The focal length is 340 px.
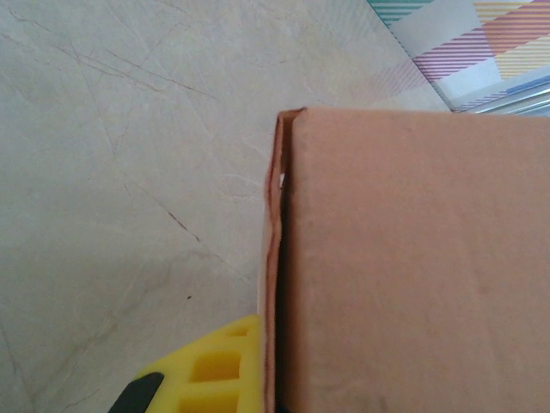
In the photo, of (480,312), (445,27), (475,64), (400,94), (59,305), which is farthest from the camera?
(475,64)

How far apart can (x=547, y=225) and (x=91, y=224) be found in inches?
4.43

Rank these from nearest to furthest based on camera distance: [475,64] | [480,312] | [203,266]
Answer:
[480,312]
[203,266]
[475,64]

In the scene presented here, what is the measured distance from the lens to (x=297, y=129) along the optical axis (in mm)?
60

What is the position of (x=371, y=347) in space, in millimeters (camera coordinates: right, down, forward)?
(14, 19, 47)

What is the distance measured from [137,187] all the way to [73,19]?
5.9 cm

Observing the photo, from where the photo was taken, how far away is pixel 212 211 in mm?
142

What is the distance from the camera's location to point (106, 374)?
9.9 centimetres

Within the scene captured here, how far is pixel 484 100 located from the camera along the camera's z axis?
2.005 ft

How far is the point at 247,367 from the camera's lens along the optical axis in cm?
6.5

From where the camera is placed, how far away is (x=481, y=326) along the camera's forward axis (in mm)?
48

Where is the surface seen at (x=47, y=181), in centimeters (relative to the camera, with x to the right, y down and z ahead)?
(-6.5, -0.7, 9.7)

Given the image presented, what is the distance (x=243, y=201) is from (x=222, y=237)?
0.022 m

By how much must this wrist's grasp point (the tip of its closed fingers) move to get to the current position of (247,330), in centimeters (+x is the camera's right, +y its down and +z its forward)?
(-0.6, -0.6, -1.2)

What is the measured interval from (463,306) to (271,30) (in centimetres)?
19.4

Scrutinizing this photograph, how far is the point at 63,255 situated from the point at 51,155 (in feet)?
0.098

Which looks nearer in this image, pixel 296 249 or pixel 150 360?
pixel 296 249

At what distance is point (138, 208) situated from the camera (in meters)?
0.117

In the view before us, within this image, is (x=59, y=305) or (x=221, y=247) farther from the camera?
(x=221, y=247)

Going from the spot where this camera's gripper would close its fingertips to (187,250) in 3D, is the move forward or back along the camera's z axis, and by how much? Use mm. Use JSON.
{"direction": "forward", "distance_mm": 36}

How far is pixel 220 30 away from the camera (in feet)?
0.544

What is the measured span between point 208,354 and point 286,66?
0.592 feet

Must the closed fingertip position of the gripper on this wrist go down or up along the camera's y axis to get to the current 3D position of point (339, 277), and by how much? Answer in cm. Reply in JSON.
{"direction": "up", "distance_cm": 2.5}

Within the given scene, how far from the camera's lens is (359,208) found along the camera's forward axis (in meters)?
0.055

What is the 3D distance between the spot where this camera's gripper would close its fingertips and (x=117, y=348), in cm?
5.0

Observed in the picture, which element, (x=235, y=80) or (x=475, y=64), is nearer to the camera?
(x=235, y=80)

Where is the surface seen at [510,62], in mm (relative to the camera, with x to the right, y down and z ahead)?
(364, -220, 506)
